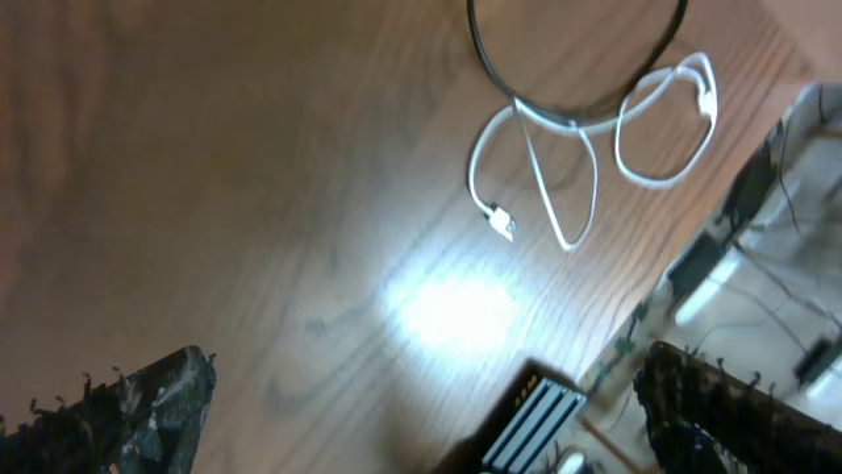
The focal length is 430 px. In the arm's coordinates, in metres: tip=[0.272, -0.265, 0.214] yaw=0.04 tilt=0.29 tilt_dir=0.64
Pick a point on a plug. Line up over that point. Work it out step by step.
Plug: at (501, 221)
Spot straight below the gripper: (342, 202)
Gap right in the image ≈ 0.126 m
Gap up in the image ≈ -0.020 m
Image right, in the arm's axes = (cos(yaw), sin(yaw)) = (cos(0.04), sin(0.04)) = (0.999, 0.040)
Image up, in the arm's axes = (-sin(yaw), cos(yaw)) = (-0.040, 0.999)
Move = gap right × image right + gap up × image up = 0.126 × (0.999, 0.040) + (-0.020) × (-0.040, 0.999) = (0.127, -0.015) m
Target = tip + move = (0.272, -0.265) + (0.127, -0.015) = (0.399, -0.280) m
Distance to move = √(0.127² + (-0.015)²) = 0.128 m
Already lined up (within 0.02 m)? 0.128 ≥ 0.02, so no
